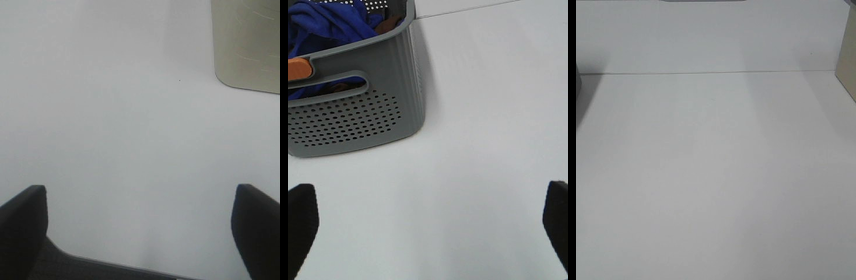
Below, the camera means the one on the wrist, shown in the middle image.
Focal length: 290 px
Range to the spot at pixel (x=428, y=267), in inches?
13.6 in
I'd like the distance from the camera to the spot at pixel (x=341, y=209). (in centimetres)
40.5 cm
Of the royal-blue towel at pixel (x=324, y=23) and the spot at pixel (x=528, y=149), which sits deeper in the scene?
the royal-blue towel at pixel (x=324, y=23)
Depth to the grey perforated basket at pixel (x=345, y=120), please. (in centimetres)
39.8 cm
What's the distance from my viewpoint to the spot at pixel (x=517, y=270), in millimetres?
333 mm
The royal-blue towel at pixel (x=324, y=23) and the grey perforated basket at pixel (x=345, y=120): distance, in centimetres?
22.4 cm
